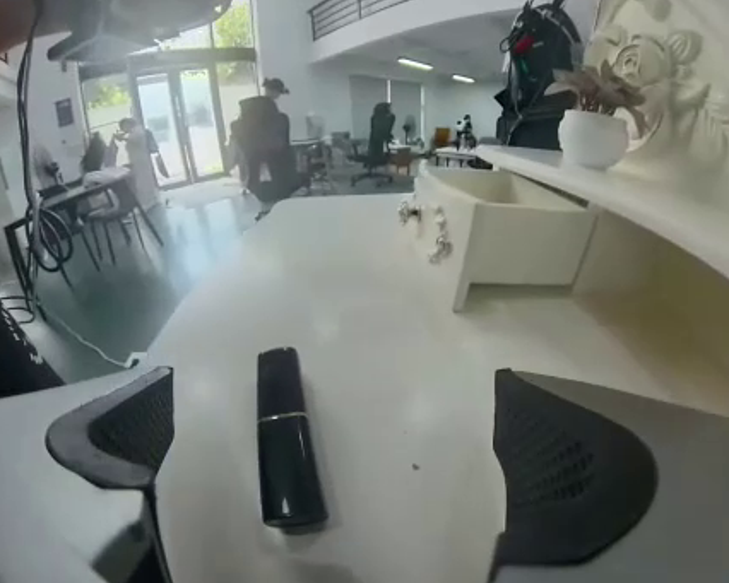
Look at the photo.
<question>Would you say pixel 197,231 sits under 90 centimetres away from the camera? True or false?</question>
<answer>False.</answer>
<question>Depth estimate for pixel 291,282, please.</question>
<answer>Roughly 21.0 centimetres from the viewpoint.</answer>
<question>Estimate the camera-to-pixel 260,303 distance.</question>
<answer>Maybe 18.8 centimetres.</answer>
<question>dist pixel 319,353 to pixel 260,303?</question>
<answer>Just about 7.0 centimetres.</answer>
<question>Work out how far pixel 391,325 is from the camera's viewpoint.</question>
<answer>Somewhere near 16.6 centimetres.</answer>
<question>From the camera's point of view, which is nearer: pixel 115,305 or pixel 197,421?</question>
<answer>That's pixel 197,421.</answer>
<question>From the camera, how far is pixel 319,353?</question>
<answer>The camera is 14.9 centimetres from pixel 319,353.</answer>
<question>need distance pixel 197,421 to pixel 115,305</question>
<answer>About 194.0 centimetres apart.</answer>
